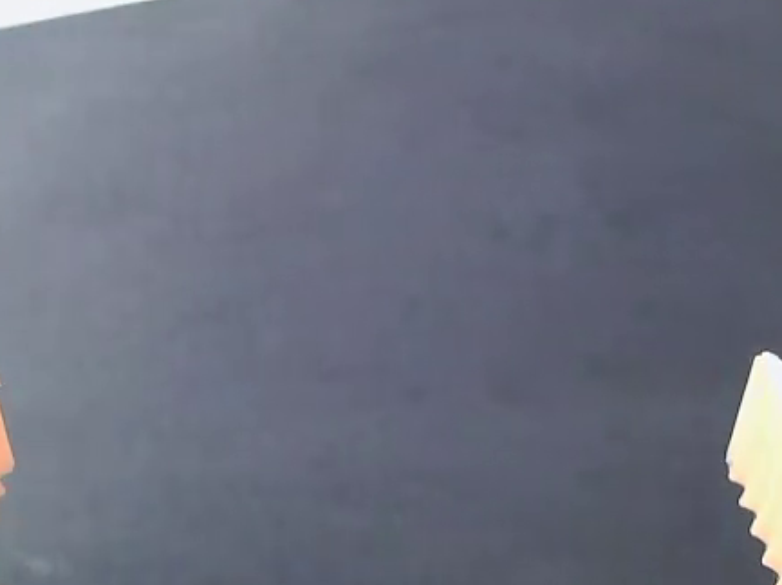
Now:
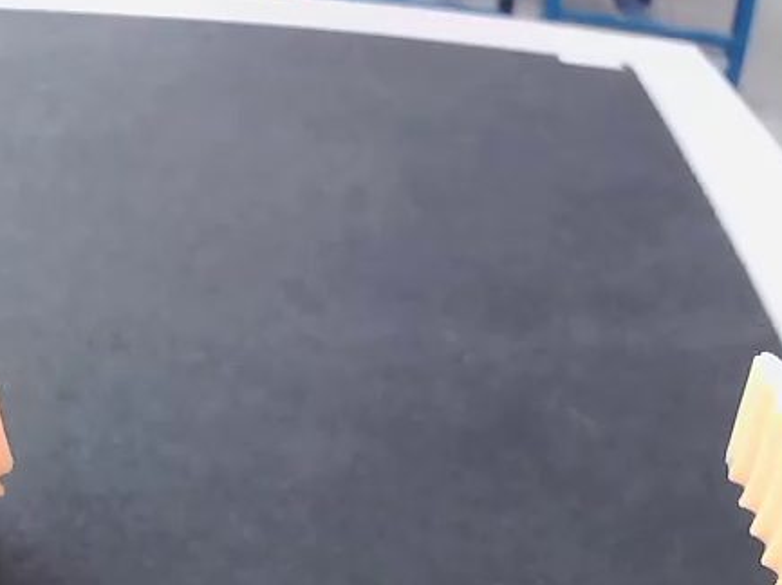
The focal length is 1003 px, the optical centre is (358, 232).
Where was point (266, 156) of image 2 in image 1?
[439, 182]
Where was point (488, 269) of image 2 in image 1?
[684, 313]
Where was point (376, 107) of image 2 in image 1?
[541, 72]
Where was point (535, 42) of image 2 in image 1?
out of view
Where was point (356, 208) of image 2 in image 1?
[543, 247]
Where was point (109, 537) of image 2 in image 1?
out of view
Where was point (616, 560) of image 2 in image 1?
out of view
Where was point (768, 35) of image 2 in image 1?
out of view
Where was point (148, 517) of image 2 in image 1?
out of view
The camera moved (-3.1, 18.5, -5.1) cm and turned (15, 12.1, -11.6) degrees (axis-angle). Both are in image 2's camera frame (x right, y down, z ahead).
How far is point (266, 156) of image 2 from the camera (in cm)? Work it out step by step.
In image 1: (439, 182)
Lens distortion: small
Corrected for the turn = (439, 182) rotated by (-15, -12.1, 11.6) degrees = (207, 443)
Parallax in y = 443 - 156 = 287 px
Pixels from centre = 443 - 232 = 211 px
Depth = (focal length · move down - pixels from centre · move ahead) / parallax = (1003 · 18.5 - 211 · (-5.1)) / 287 = (18555.5 - (-1076.1)) / 287 = 19631.6 / 287 = 68.4 cm
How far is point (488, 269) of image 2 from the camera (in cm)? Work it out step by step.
In image 1: (684, 313)
Lens distortion: too large to triangulate
Depth by eye ≈ 56.9 cm
